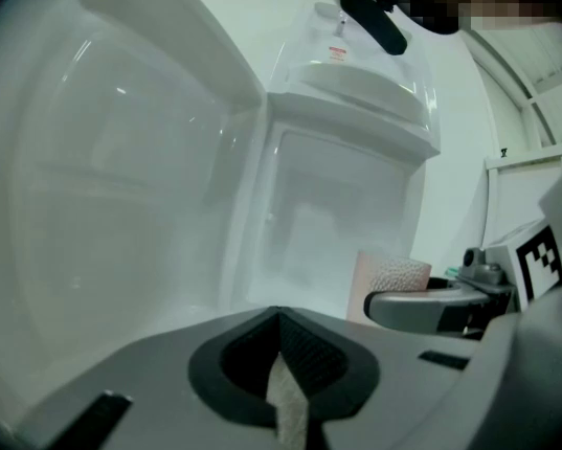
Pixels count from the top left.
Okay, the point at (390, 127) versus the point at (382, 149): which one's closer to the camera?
It looks like the point at (390, 127) is nearer.

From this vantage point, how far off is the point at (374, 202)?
0.249 m or so.

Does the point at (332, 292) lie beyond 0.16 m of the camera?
Yep

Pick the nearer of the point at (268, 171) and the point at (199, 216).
Closer: the point at (199, 216)

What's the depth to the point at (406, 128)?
Close to 0.174 m.

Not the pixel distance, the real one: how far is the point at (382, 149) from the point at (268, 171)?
About 0.192 m apart.

